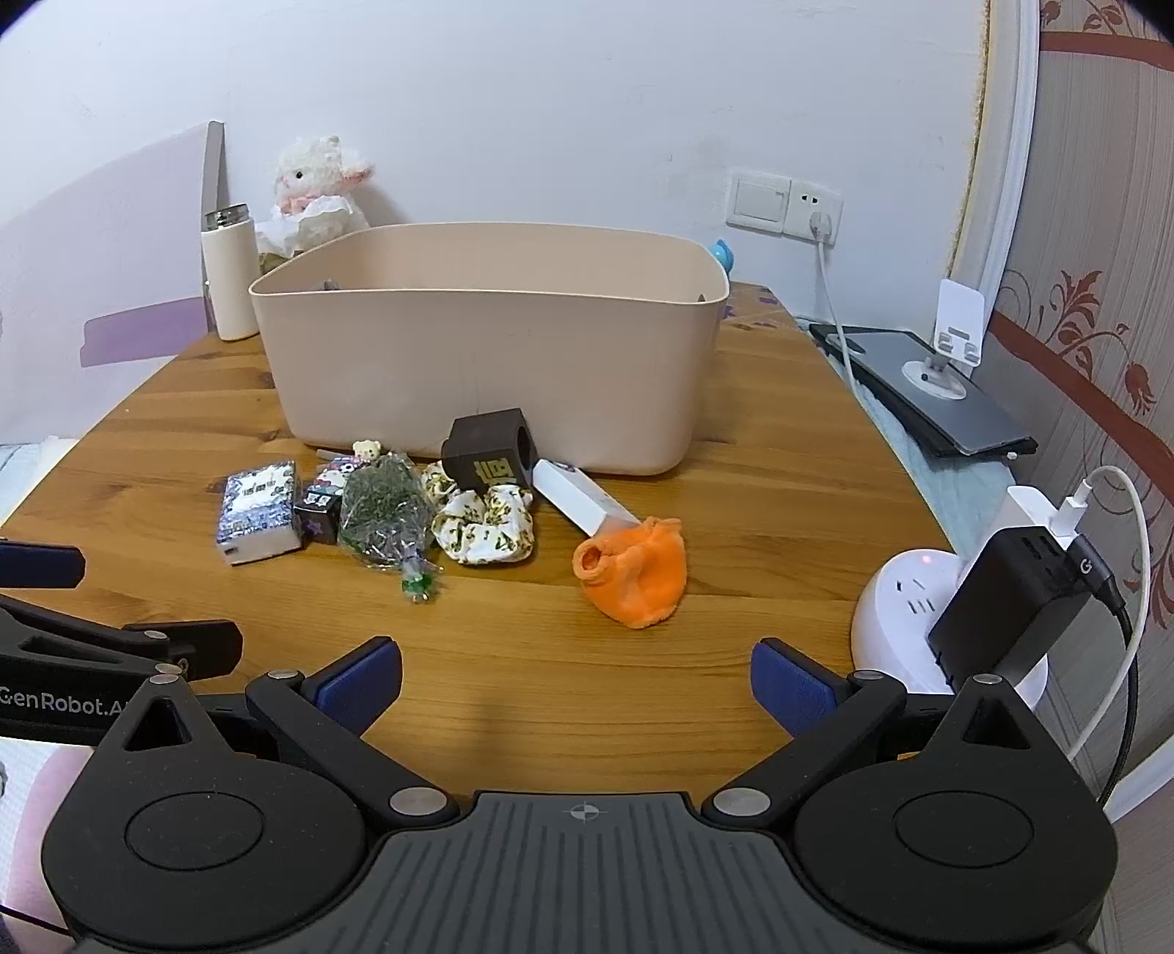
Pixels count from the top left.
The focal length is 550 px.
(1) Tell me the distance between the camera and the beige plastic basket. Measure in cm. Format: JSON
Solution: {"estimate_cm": 27.4}
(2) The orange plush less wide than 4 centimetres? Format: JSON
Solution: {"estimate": false}
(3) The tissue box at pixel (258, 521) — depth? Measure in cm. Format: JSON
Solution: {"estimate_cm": 26.5}
